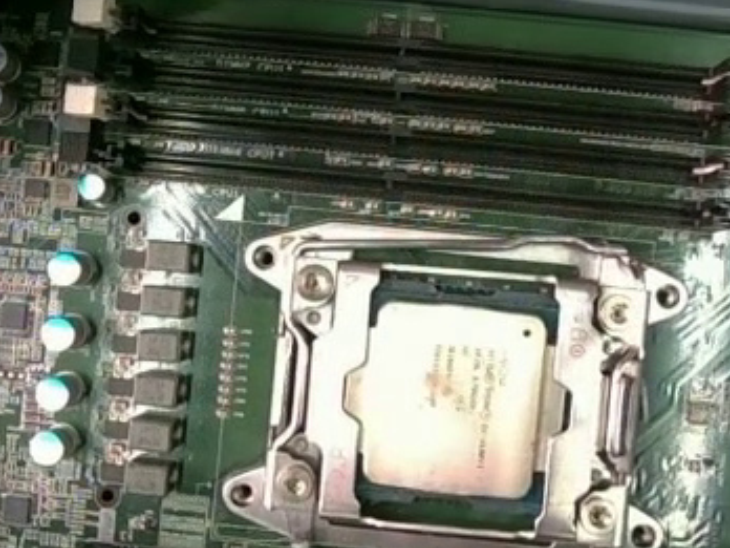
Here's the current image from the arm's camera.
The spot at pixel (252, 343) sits 7.7 in from the camera.
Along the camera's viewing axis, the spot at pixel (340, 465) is 7.4 in out.
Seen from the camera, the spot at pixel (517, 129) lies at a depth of 7.7 in.
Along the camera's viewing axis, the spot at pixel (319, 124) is 7.6 in out.
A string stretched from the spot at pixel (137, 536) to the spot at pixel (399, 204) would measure 3.9 in.
